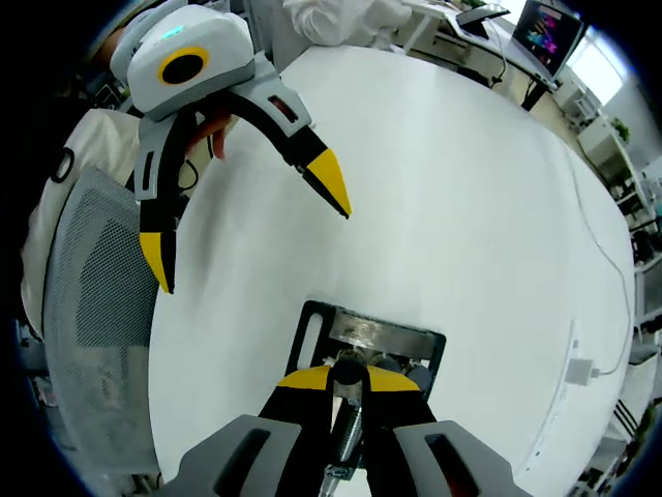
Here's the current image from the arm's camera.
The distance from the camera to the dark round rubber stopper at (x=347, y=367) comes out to 0.118 m.
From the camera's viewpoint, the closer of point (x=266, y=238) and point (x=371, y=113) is point (x=266, y=238).
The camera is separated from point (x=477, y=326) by 0.192 m.
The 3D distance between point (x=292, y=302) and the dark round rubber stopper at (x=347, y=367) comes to 0.095 m.
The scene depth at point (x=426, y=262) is 0.206 m.
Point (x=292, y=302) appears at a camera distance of 0.196 m.
